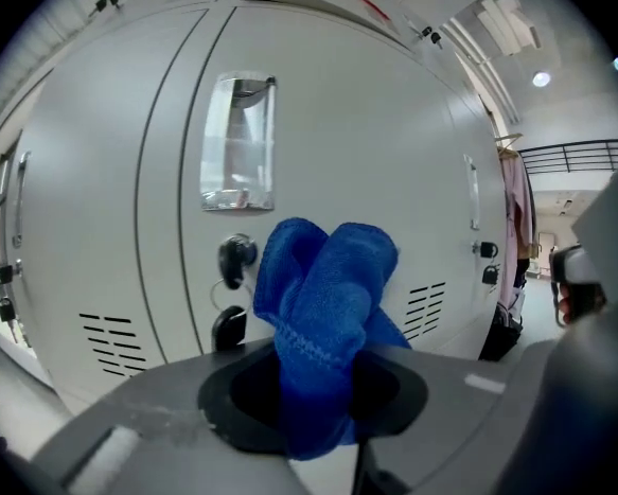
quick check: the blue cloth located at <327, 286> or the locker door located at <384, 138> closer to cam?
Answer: the blue cloth
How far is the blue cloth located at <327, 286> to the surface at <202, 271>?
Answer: 7.3 cm
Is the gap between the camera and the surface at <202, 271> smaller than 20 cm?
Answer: yes
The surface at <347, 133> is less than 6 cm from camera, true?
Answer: no
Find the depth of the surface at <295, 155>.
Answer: 9.4 cm
